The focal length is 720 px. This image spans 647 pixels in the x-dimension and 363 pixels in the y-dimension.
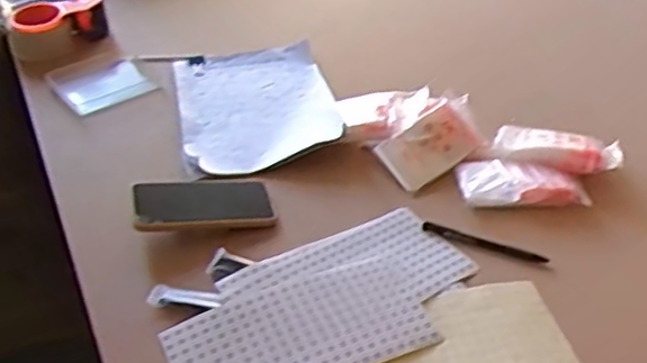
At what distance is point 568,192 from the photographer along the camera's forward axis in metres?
0.82

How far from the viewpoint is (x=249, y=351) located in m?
0.67

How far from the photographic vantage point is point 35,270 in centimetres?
134.8

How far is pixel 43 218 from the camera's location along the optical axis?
4.303 feet

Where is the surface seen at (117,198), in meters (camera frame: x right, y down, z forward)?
(-0.228, 0.019, 0.799)

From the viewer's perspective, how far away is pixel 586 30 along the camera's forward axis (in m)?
1.51

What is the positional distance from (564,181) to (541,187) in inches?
1.12

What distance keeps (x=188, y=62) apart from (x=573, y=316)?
66.3cm

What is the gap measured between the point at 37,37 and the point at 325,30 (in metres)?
0.59

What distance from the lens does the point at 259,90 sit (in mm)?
1026

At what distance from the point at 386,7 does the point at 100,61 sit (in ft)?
2.16

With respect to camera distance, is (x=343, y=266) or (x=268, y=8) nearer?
(x=343, y=266)

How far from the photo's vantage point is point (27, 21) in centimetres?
111.7

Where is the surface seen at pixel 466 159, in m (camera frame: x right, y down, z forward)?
(0.176, -0.028, 0.886)

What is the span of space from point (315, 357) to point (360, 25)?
96.2 cm

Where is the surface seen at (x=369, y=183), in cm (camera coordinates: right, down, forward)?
(5.6, 0.3, 87.7)

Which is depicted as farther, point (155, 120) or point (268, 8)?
point (268, 8)

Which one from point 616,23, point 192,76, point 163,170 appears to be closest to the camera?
point 163,170

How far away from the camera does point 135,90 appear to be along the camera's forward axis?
3.334ft

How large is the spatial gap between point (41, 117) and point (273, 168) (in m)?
0.35

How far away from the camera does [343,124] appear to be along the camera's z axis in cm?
89.0

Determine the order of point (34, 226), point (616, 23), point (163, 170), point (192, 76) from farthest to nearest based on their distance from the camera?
point (616, 23), point (34, 226), point (192, 76), point (163, 170)

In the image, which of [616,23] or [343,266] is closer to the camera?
[343,266]
